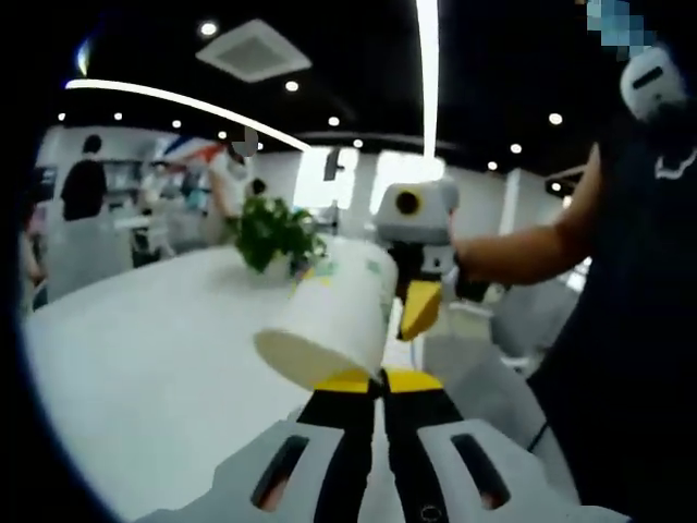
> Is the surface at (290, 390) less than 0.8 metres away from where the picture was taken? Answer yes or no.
Yes.
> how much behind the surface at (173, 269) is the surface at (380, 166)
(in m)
4.59 metres.
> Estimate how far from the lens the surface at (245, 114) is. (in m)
3.33 metres.
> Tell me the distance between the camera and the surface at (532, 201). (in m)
4.11 metres.
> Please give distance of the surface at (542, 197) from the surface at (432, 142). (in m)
2.84 metres.
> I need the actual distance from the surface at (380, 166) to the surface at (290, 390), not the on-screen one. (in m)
5.66 metres.
